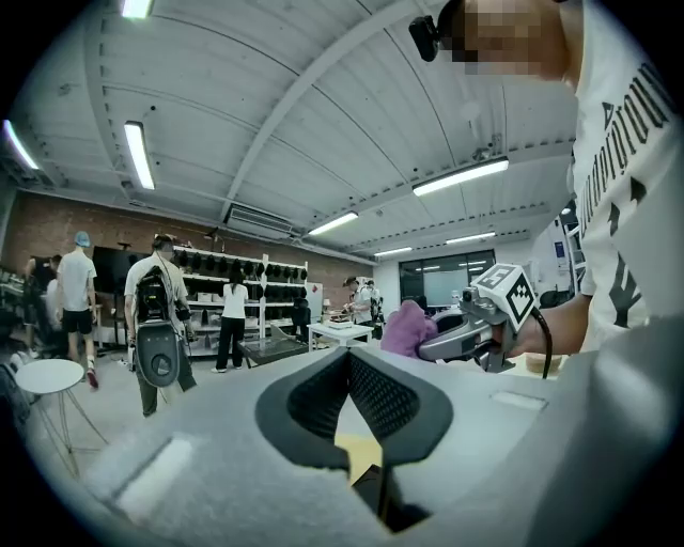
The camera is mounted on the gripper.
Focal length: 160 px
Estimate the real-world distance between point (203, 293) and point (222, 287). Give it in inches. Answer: 13.4 in.
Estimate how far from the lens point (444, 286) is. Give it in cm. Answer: 502.7 cm.
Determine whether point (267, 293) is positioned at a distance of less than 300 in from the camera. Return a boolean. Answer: True
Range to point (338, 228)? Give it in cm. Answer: 400.6 cm.
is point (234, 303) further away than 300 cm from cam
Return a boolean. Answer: False
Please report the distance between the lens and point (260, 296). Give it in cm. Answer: 285.6 cm.
